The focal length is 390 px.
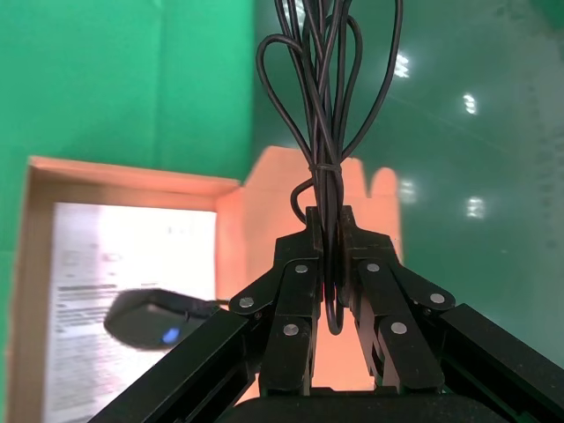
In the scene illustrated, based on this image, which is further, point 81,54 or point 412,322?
point 81,54

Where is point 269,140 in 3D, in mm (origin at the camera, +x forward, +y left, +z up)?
(509, 16, 93)

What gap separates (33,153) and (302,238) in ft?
1.04

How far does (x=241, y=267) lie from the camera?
38.9 cm

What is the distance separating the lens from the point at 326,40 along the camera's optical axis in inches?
5.07

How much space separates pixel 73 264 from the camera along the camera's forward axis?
35.2 centimetres

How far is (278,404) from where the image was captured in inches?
2.62

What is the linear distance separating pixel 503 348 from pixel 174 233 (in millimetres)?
366

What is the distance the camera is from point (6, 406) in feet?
1.02

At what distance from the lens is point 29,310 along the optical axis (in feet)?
1.08

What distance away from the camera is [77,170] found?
32.7cm

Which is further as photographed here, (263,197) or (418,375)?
(263,197)

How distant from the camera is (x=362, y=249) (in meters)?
0.12

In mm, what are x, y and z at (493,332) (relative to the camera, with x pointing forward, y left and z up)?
(86, -49, -28)

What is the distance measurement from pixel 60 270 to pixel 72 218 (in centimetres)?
4.8

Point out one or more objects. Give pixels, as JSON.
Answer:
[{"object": "bundled mouse cord", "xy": [326, 115]}]

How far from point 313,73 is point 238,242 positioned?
283 mm
